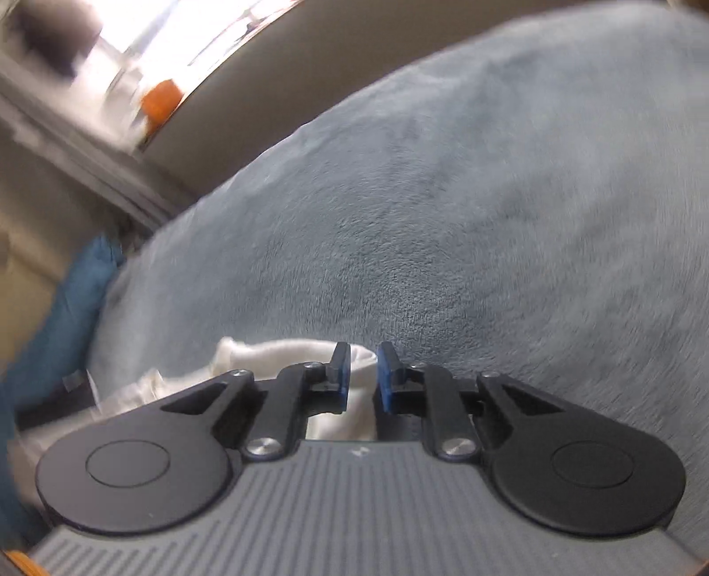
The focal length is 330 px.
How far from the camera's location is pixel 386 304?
0.617 feet

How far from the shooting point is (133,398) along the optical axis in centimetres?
33.3

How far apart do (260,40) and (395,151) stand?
3.093 ft

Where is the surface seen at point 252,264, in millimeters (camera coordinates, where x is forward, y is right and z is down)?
(292, -99, -11)

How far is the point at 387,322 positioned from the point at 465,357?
0.05 m

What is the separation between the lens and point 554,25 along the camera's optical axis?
8.55 inches

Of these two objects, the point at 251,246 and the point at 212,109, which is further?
the point at 212,109

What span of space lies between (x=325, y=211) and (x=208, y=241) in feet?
0.67

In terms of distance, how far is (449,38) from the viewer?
2.492ft

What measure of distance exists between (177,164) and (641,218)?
1.60 m

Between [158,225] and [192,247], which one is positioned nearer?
[192,247]

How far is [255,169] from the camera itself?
407 millimetres

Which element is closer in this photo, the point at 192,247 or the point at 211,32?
the point at 192,247

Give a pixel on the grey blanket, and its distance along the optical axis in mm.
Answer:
(488, 200), 180 mm

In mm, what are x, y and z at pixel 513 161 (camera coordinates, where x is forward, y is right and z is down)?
(180, 94, -70)

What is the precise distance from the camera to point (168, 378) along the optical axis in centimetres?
29.8

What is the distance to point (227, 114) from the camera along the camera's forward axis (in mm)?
1080

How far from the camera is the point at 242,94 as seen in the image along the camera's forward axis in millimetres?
1005
